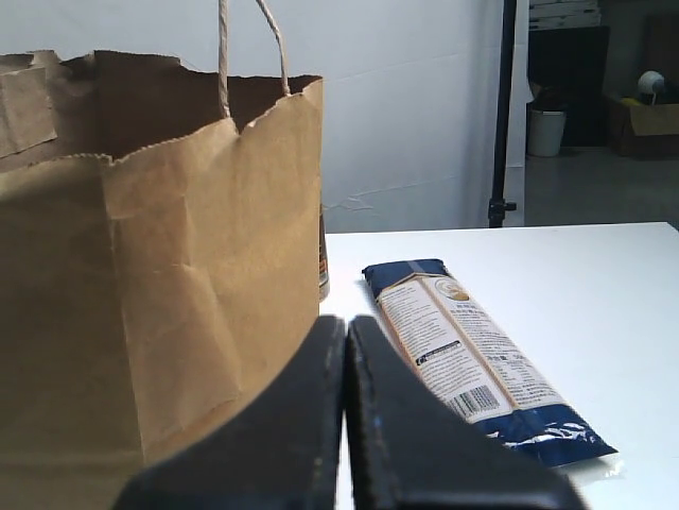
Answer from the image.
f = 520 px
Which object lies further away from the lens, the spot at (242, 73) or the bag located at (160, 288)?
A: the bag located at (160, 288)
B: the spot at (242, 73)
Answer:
B
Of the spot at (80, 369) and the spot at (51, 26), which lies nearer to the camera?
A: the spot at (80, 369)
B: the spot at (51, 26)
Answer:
A
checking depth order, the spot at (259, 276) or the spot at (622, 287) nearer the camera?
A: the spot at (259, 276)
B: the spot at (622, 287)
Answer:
A
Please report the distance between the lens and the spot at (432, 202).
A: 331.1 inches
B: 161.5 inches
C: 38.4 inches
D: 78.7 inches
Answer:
C
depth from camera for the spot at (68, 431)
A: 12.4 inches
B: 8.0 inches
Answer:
B
